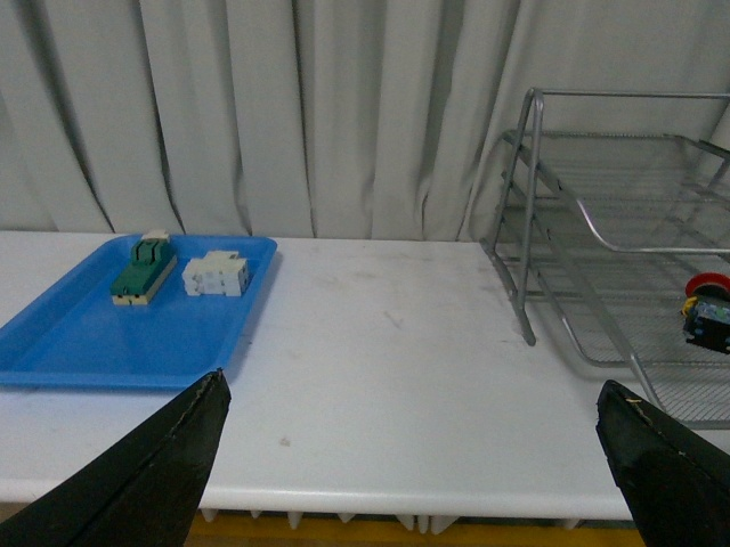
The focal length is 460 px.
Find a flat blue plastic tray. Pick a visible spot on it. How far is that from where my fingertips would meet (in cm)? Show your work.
Where the fingertips would meet: pixel (404, 376), depth ≈ 10.2 cm
Flat blue plastic tray: pixel (80, 335), depth ≈ 53.4 cm
Ahead = object depth - fingertip depth = 53.4 - 10.2 = 43.2 cm
Right of the fingertips ≈ -34.5 cm
Down from the fingertips ≈ 4.4 cm
Straight-line distance = √(ahead² + right² + down²) = √(43.2² + (-34.5)² + 4.4²) = 55.5 cm
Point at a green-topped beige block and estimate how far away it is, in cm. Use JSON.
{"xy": [144, 269], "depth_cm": 60.8}
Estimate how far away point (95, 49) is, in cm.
59.2
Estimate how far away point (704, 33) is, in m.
0.566
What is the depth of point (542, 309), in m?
0.593
